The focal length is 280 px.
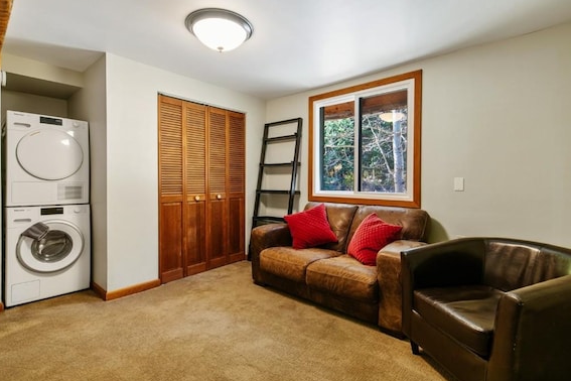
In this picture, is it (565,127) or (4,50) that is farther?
(4,50)

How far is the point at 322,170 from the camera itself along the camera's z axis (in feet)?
12.3

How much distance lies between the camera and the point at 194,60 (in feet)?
9.18

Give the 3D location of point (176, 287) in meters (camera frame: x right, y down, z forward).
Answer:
(-1.16, 1.03, 3.00)

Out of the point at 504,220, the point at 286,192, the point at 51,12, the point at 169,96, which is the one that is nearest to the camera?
the point at 51,12

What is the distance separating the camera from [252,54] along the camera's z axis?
8.73ft

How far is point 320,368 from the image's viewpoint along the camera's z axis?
5.68 ft

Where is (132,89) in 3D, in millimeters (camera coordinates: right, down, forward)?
(-1557, -1032, 2799)

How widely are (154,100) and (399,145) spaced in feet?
8.84

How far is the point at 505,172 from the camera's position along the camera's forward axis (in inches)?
93.3

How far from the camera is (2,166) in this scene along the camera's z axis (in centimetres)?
264

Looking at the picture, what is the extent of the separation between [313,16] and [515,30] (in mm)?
1621

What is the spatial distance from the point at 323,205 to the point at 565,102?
220 cm

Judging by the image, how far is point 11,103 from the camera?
326 centimetres

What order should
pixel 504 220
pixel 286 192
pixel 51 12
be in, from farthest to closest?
pixel 286 192 > pixel 504 220 > pixel 51 12

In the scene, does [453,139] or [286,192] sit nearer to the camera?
[453,139]

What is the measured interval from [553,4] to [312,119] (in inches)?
91.7

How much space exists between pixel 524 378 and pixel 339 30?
7.78ft

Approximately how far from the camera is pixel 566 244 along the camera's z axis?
214 centimetres

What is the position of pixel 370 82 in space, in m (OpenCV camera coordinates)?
(0.96, -1.23, 3.17)

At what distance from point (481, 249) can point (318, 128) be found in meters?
2.28

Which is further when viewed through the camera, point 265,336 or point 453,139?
point 453,139

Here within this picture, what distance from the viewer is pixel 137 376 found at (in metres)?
1.64
